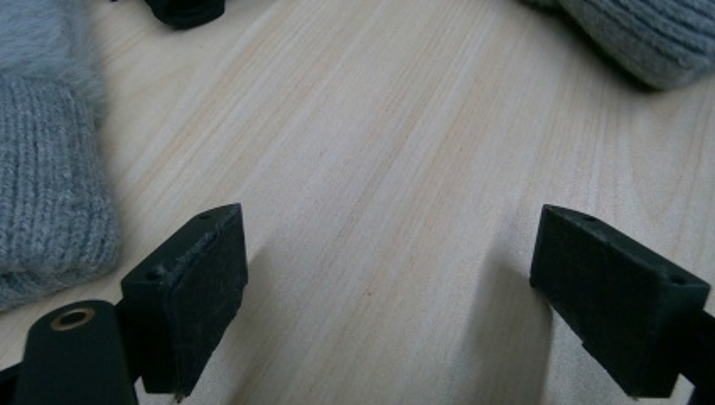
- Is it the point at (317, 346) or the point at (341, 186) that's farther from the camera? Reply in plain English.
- The more distant is the point at (341, 186).
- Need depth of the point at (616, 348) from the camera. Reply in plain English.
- That's 0.066m.
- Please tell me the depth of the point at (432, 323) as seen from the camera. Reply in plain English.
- About 0.101m.
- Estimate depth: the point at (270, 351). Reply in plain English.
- About 0.097m from the camera.
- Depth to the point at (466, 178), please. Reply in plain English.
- I'd say 0.123m.
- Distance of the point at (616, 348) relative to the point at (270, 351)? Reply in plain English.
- About 0.078m apart.
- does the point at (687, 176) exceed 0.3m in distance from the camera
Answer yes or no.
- No
